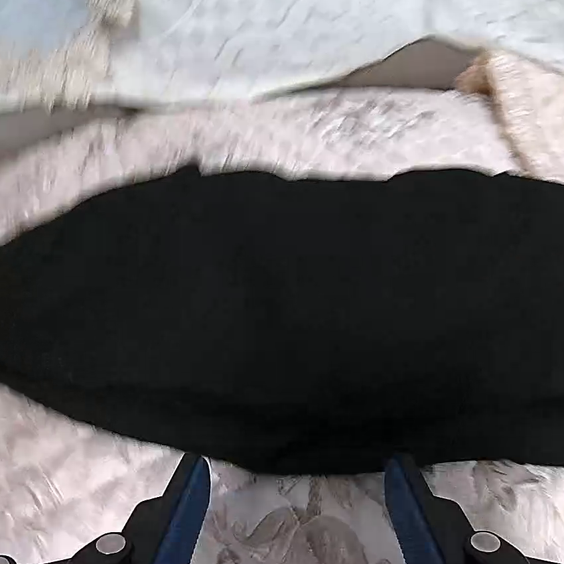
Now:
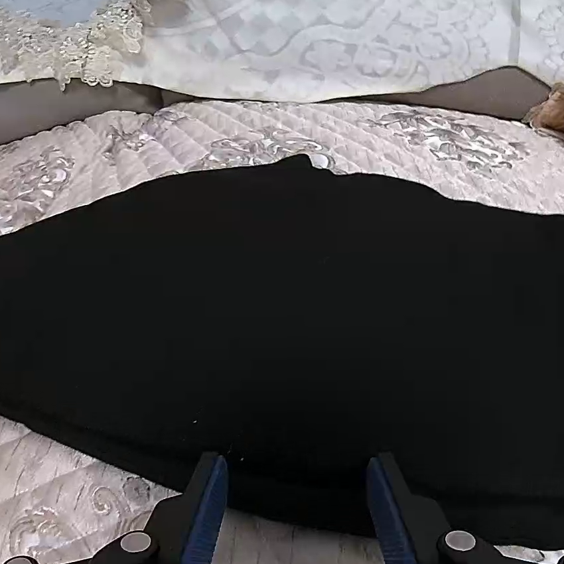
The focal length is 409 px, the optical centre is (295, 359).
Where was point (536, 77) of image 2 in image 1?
[454, 45]
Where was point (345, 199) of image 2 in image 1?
[202, 193]
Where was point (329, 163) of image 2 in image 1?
[226, 161]
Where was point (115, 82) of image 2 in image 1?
[92, 98]
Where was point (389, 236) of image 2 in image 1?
[216, 221]
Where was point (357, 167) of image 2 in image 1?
[246, 161]
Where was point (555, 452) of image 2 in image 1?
[263, 387]
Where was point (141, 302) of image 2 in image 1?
[51, 287]
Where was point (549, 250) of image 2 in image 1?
[363, 212]
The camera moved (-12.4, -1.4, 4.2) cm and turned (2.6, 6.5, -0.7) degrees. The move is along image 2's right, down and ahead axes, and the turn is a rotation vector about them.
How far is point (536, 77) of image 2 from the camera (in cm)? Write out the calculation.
In image 1: (454, 45)
Lens distortion: too large to triangulate
Depth ≈ 31.0 cm
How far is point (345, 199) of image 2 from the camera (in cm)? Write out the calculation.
In image 1: (202, 193)
Lens distortion: too large to triangulate
Depth ≈ 22.3 cm
